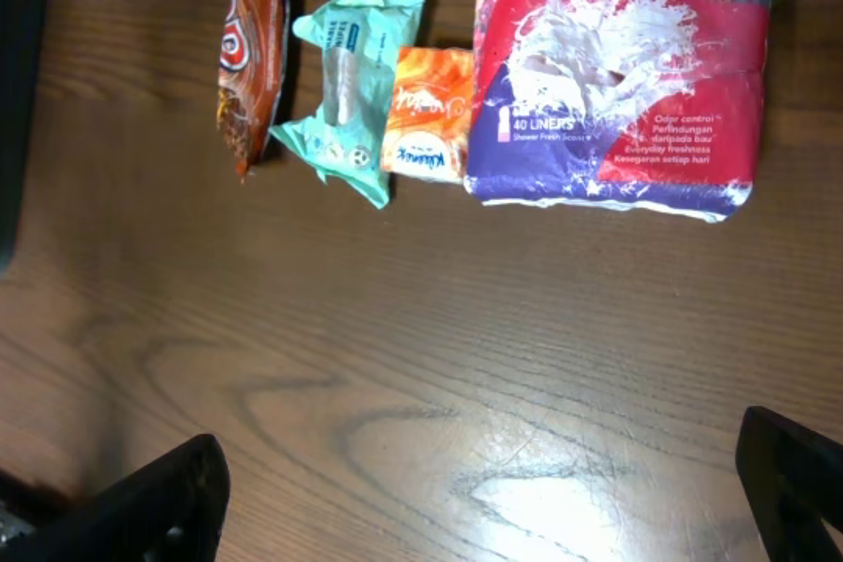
Counting only the direction the gripper points, the orange packet seen at (425, 149) is ahead of the jaw tips by 8.3 inches.
Measured from the fingertips, the teal packet seen at (362, 30) is 10.7 inches away.
In the gripper's frame, the orange packet seen at (425, 149) sits relative to its pointing line, up or down, at 0.8 inches up.
Laterally, the orange packet seen at (425, 149) lies away from the gripper tips by 0.9 inches to the left.
